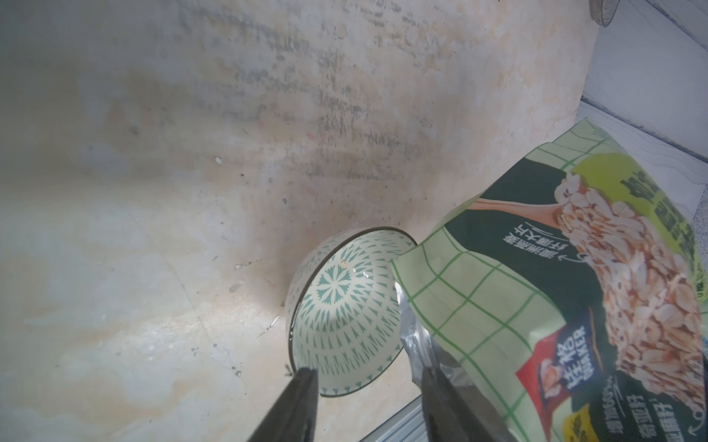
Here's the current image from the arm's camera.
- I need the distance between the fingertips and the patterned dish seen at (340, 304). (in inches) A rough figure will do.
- The patterned dish is 5 in away.
